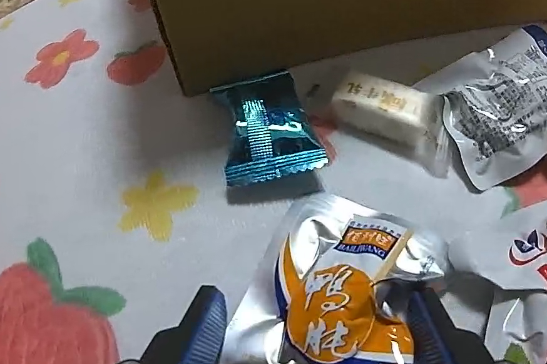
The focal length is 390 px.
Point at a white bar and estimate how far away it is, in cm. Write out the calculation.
Location: (384, 105)
Edge pixels: (337, 83), (449, 142)
Span in pixels = √((449 - 337)² + (142 - 83)²) = 127 px
Real span ≈ 5.2 cm
Distance = focal length · real span / span in pixels = 390 · 5.2 / 127 = 16.0 cm
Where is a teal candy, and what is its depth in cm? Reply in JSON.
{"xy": [269, 134], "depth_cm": 13.7}
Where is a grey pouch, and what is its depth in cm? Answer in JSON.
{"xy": [522, 108], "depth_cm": 14.2}
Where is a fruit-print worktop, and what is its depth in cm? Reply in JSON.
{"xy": [69, 169], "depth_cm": 15.0}
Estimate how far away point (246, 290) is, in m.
0.123
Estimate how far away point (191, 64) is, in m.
0.154
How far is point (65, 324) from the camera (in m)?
0.116
